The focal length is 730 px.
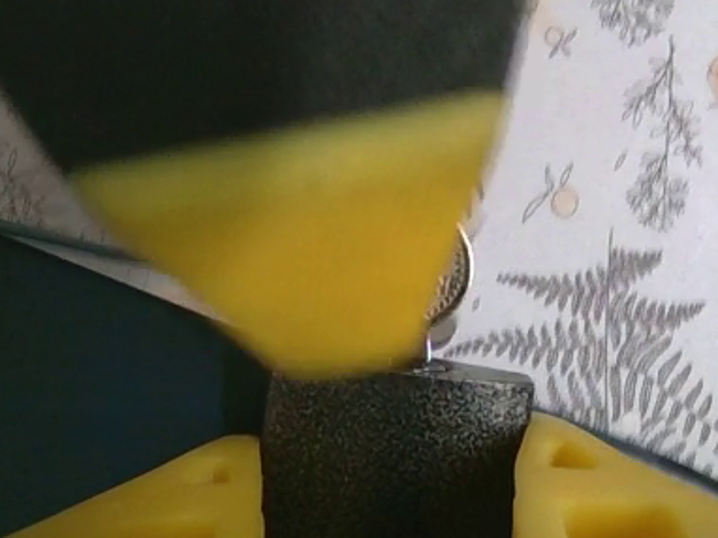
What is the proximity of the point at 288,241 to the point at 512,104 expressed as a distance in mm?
171

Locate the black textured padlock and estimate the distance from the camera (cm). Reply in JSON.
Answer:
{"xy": [395, 503], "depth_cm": 8.7}

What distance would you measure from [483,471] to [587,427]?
0.147 metres

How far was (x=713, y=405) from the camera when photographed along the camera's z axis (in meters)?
0.218

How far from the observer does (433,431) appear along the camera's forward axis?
8.7 cm

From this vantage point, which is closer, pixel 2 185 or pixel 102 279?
pixel 102 279

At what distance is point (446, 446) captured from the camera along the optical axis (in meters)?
0.087

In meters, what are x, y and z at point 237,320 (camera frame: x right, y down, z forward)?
(-0.011, 0.005, 0.069)

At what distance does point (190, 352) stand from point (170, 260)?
0.148ft

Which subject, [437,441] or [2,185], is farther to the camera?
[2,185]

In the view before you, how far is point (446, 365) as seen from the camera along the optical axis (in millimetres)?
92

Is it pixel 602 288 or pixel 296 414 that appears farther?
pixel 602 288

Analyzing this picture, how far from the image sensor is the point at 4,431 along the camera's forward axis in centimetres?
10.4

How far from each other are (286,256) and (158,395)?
0.163ft

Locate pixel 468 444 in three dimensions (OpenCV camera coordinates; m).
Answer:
(0.013, 0.020, 0.087)

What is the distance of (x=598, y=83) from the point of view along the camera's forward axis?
0.221 m

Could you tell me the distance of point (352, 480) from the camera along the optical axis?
0.286 ft

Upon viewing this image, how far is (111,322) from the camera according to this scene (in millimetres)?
105

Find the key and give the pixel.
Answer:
(461,277)
